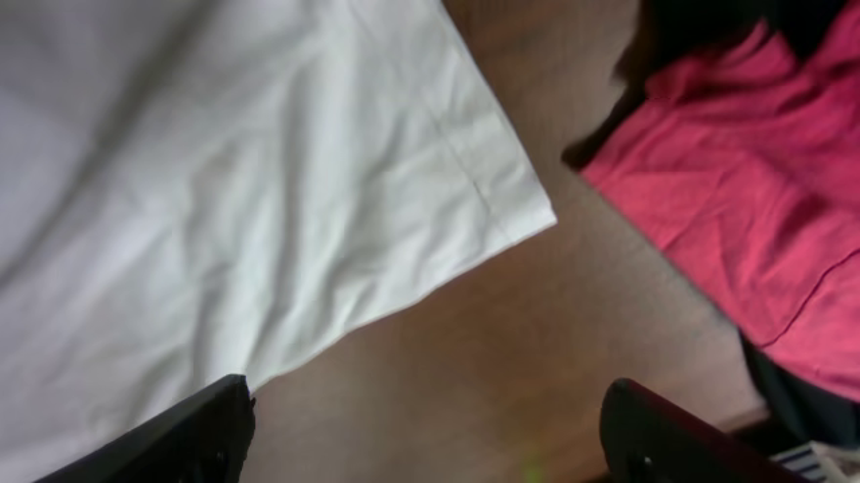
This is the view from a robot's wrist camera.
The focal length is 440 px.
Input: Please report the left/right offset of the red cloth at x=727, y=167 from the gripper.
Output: It's 133 mm to the right.
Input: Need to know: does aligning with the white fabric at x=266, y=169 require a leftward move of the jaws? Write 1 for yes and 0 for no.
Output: 1
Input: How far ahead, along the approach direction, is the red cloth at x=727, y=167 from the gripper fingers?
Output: Roughly 116 mm.
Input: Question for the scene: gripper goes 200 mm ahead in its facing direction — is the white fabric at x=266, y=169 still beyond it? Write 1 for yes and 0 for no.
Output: 0
